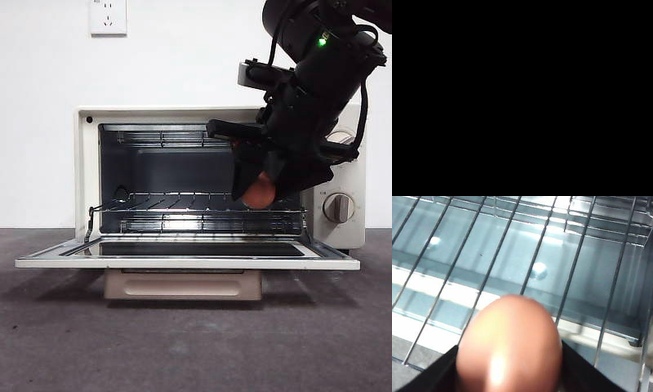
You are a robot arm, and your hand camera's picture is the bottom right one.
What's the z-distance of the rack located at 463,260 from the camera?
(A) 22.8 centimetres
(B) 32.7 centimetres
A
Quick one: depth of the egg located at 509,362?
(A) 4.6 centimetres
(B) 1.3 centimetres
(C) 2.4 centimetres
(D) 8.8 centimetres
D
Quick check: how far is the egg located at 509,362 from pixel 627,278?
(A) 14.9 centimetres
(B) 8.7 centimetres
A
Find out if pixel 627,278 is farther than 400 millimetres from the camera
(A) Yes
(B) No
B
